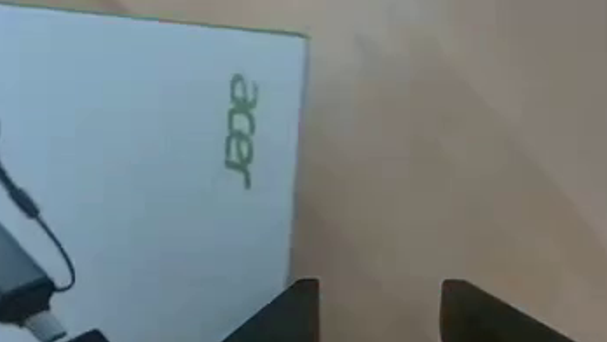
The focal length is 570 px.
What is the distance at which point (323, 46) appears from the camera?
4.86 inches

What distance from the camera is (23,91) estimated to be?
10.2cm

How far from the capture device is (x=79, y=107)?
10.2 centimetres

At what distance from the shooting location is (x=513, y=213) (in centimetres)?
12.4

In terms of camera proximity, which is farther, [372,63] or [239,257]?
[372,63]

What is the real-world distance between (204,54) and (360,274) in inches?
2.17

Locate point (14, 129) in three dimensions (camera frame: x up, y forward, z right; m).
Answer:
(0.007, 0.101, -0.050)

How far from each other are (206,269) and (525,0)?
0.091 metres

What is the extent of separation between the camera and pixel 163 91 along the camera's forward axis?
0.341 ft

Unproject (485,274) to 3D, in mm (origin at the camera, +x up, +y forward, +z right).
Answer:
(-23, 122, 40)

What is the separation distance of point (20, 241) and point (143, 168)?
2.5cm

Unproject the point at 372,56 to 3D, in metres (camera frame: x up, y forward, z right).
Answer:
(0.025, 0.124, 0.015)

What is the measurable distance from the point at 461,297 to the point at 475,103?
0.160 ft

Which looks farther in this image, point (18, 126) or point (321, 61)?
point (321, 61)

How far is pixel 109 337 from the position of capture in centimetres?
10.0

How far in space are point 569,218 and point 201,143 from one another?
82mm

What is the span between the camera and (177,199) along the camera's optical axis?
0.337 feet

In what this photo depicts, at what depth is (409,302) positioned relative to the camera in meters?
0.121

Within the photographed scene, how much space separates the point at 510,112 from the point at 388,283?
47 millimetres

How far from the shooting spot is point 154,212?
0.336ft
